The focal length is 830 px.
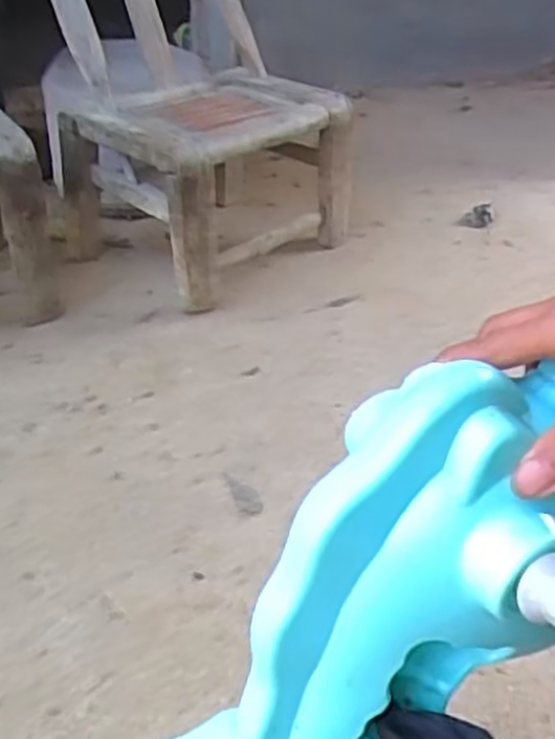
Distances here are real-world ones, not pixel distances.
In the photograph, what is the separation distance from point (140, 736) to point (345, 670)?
392 millimetres

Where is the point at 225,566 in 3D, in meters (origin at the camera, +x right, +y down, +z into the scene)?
(-0.053, 0.202, 0.867)

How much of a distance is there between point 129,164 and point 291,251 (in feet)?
1.086

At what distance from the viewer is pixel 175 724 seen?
719 mm

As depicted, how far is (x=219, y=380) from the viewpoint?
1143 mm

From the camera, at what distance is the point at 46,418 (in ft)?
3.450

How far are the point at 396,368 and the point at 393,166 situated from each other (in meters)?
0.794

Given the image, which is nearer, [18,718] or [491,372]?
[491,372]

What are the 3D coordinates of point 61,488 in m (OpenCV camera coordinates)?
(-0.244, 0.133, 0.951)

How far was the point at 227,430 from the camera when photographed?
1.042 meters

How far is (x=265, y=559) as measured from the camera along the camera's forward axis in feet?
2.867

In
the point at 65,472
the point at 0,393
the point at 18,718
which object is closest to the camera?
the point at 18,718

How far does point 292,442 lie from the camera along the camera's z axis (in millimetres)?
1024

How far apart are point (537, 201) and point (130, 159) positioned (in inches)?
35.20

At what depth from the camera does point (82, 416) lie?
3.472 ft

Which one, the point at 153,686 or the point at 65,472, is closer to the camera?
the point at 153,686

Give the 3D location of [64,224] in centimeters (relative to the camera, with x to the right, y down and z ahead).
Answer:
(-36.3, -24.8, 140.9)

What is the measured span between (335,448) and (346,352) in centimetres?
24.0

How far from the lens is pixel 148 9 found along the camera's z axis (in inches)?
52.69

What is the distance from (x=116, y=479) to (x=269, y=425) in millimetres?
203

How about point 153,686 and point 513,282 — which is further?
point 513,282

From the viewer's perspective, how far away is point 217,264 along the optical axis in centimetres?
126.1

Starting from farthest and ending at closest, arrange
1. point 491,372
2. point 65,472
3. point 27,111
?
1. point 27,111
2. point 65,472
3. point 491,372
